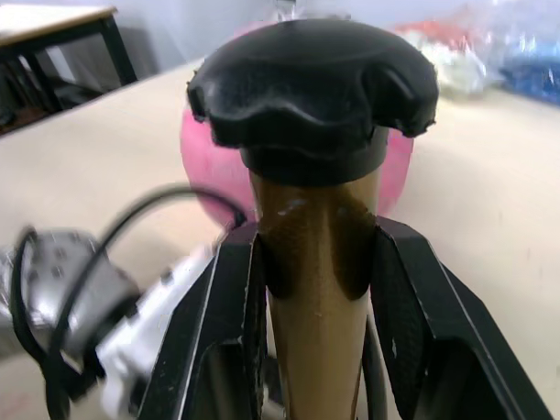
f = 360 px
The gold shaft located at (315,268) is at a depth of 0.080 m.
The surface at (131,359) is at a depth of 0.148 m.
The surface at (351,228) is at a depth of 0.076 m.
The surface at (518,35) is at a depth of 0.442 m.
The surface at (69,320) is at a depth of 0.161 m.
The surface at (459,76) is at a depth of 0.455 m.
